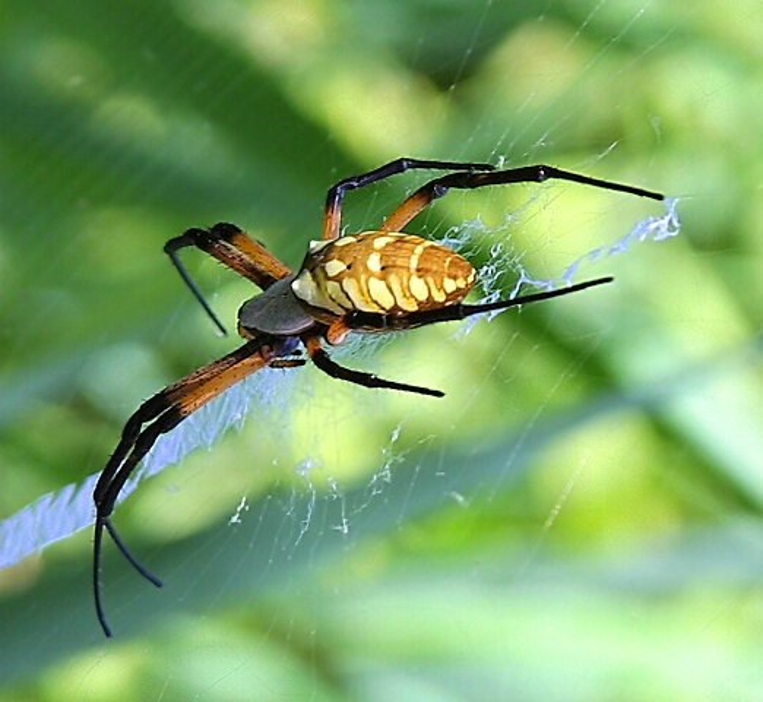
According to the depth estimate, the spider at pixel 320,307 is 141 mm from the camera.
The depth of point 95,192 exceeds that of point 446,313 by 61 mm.
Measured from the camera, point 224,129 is 184 mm away.
